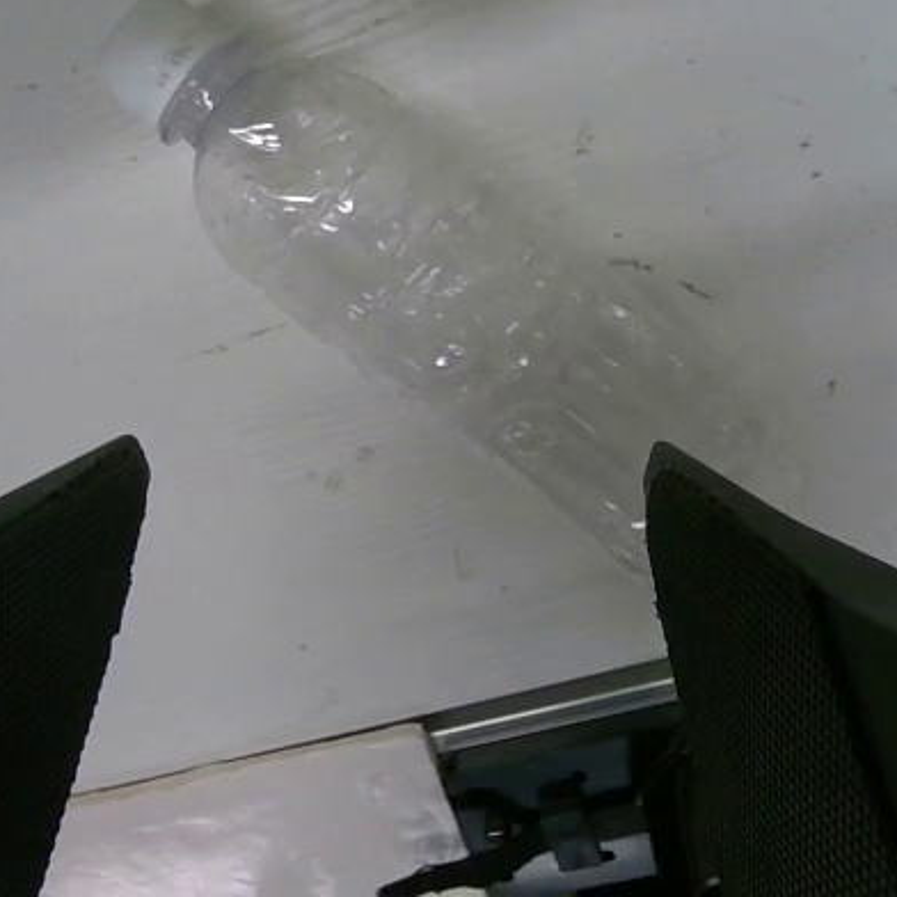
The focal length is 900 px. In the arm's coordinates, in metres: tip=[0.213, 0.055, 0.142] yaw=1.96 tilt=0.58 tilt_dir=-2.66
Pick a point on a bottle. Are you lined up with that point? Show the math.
Bottle: at (392, 250)
Where the gripper would land: (438, 284)
Gap right in the picture: about -0.014 m
Gap up in the picture: about 0.010 m
Picture right, in the arm's axes = (cos(yaw), sin(yaw)) = (cos(1.96), sin(1.96)) = (-0.379, 0.925)
Picture up, in the arm's axes = (-sin(yaw), cos(yaw)) = (-0.925, -0.379)
Move = gap right * picture right + gap up * picture up = -0.014 * (-0.379, 0.925) + 0.010 * (-0.925, -0.379) = (-0.004, -0.017) m
Target = tip + move = (0.213, 0.055) + (-0.004, -0.017) = (0.209, 0.038) m
Length of the move = sqrt((-0.004)^2 + (-0.017)^2) = 0.017 m
Lined up (within 0.02 m)? 0.017 < 0.02, so yes
